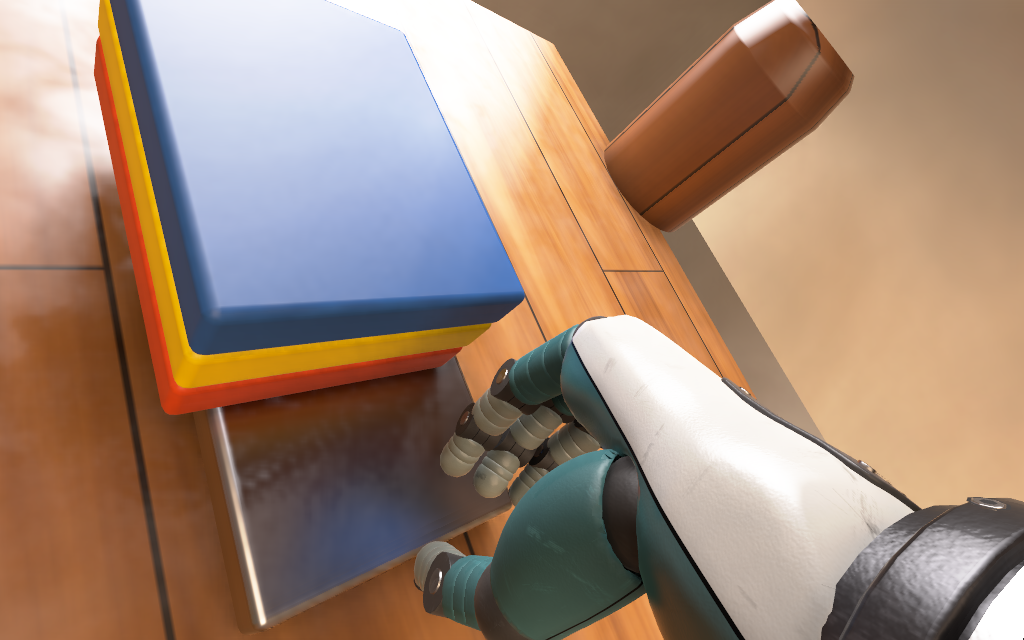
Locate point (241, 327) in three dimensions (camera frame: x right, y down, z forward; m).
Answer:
(-0.072, 0.002, 0.130)

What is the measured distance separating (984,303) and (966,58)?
0.860 ft

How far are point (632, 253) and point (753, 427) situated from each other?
44.8cm

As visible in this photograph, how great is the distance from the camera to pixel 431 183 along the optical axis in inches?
7.95

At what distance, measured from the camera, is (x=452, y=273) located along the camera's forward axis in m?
0.18

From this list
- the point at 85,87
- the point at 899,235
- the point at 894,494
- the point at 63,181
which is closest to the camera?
the point at 894,494

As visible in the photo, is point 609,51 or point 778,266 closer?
point 778,266

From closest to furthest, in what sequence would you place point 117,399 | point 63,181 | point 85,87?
point 117,399
point 63,181
point 85,87

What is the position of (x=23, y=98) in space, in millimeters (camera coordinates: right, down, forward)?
(-212, -96, 212)

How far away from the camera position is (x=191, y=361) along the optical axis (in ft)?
0.46

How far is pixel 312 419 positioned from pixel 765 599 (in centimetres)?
17.5

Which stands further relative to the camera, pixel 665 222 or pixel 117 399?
pixel 665 222

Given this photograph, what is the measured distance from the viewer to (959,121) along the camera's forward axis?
0.53m

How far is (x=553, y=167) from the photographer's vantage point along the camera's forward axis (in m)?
0.50

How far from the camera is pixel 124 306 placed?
0.647ft

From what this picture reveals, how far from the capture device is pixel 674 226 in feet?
1.97

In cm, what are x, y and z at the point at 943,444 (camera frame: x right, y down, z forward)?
(49.1, 14.2, 55.7)

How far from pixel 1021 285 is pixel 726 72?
37.8 cm

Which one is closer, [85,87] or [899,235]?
[85,87]

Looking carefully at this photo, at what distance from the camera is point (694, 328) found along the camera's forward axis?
521mm

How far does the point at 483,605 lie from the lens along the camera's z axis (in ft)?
0.38

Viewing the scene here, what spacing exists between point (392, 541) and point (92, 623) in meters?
0.09

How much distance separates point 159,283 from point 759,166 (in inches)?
22.01
